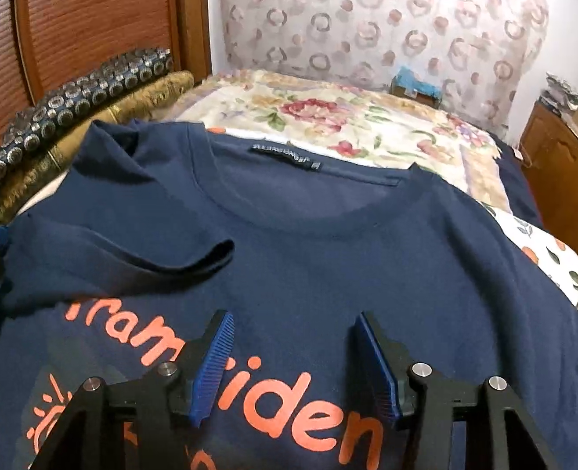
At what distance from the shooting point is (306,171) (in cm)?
20.0

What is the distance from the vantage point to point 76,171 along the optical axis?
0.579 feet

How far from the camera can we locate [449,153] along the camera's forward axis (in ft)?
2.60

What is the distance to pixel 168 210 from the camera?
16.8cm

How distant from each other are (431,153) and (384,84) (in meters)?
1.14

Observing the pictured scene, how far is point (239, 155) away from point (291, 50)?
187.3cm

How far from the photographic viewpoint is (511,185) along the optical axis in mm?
705

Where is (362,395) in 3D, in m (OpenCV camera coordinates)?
(0.031, 0.069, 0.099)

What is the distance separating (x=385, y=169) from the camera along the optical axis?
205 mm

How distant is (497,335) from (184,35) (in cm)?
138.2

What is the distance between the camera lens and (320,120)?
0.86m

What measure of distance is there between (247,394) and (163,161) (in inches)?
7.15

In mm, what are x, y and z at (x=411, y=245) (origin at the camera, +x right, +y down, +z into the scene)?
(74, 6, 153)

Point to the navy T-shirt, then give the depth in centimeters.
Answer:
(341, 265), 14.5 centimeters

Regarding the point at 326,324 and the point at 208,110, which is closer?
the point at 326,324

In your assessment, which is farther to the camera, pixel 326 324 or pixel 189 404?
pixel 326 324

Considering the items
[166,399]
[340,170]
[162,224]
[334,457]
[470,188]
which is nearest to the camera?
[166,399]

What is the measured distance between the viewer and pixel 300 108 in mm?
925

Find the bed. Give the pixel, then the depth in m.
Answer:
(341, 125), 0.845 m
